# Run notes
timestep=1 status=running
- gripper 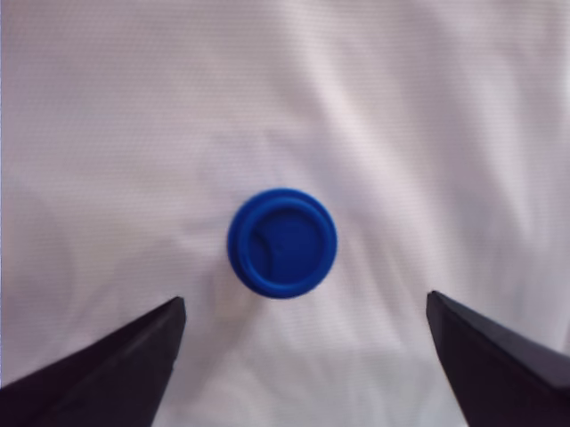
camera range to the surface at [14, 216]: 15cm
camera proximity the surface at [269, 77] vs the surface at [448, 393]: The surface at [269, 77]
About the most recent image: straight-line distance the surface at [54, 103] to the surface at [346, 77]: 11cm
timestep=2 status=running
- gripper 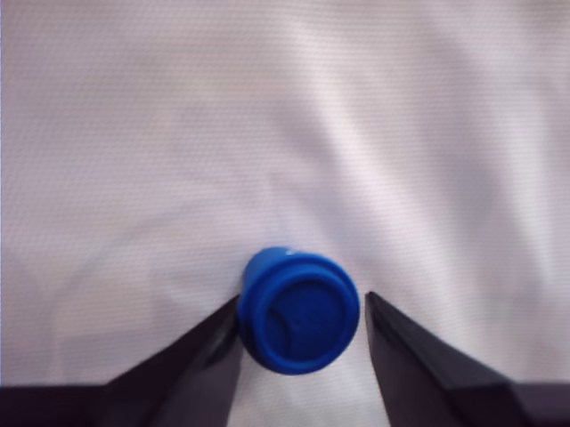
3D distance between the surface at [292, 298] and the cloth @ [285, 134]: 6cm
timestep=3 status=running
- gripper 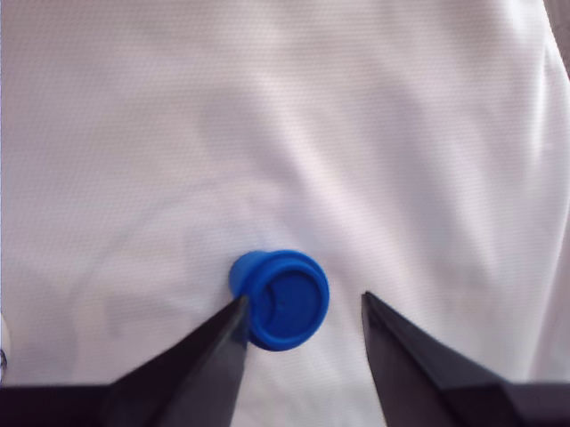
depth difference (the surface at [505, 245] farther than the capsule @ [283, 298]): 6cm
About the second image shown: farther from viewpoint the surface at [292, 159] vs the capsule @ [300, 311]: The surface at [292, 159]
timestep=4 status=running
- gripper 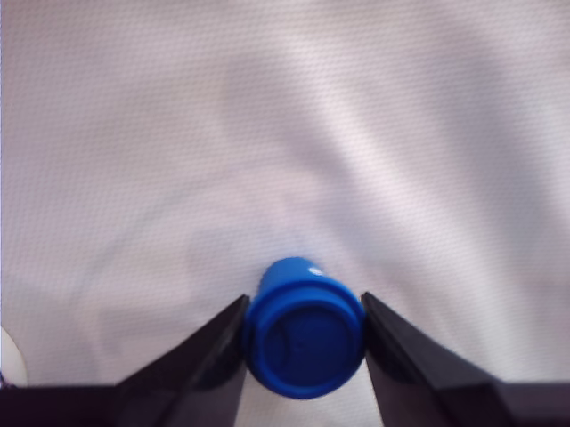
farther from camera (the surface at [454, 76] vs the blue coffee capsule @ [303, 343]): The surface at [454, 76]
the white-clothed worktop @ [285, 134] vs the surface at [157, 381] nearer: The surface at [157, 381]
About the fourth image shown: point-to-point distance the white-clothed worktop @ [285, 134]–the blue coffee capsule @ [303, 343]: 7cm
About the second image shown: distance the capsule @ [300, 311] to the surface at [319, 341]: 1cm
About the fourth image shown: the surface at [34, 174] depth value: 13cm
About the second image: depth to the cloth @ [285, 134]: 15cm
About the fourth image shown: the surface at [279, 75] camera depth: 14cm
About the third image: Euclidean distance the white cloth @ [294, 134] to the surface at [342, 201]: 4cm
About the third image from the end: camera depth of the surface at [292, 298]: 11cm
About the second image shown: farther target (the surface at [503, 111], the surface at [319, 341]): The surface at [503, 111]
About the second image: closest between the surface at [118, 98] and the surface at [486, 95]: The surface at [118, 98]
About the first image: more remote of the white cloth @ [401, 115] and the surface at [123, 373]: The white cloth @ [401, 115]
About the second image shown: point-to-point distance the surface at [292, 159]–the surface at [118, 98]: 6cm
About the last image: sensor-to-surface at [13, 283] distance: 14cm
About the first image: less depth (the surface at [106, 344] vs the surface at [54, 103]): The surface at [106, 344]
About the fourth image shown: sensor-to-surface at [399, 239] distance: 15cm
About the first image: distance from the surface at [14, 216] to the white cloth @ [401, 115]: 16cm
